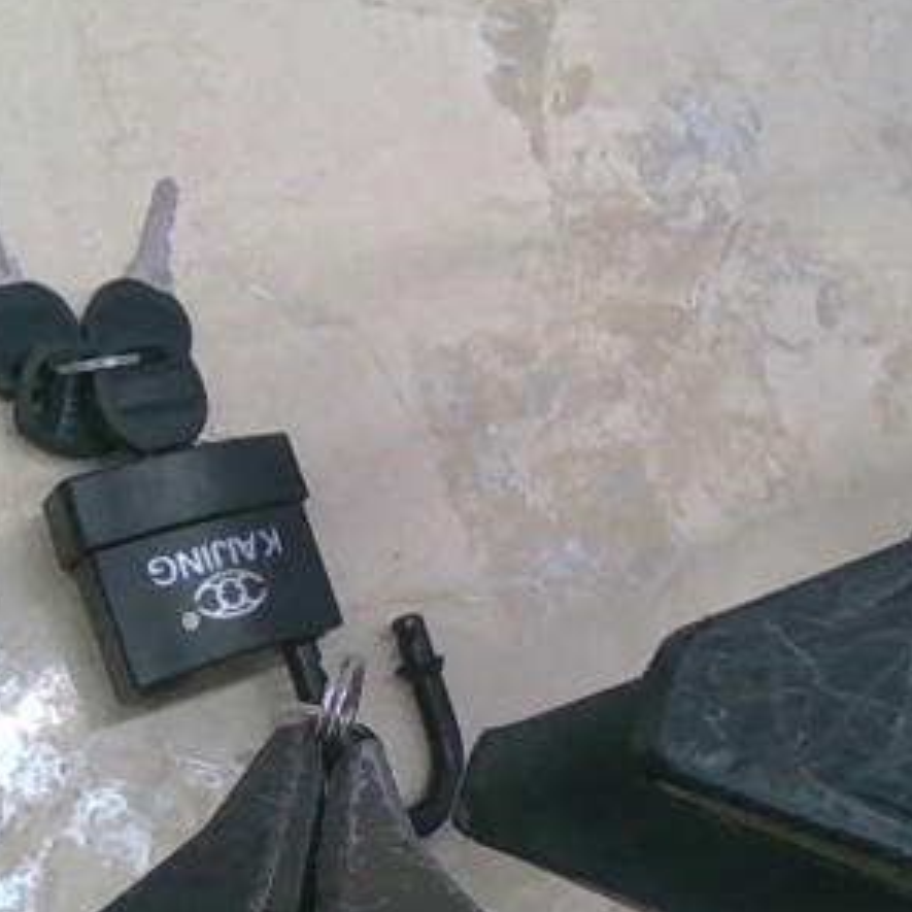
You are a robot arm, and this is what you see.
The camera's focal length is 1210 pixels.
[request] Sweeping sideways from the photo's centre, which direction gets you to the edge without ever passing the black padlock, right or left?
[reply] right
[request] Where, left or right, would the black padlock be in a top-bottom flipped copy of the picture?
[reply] left
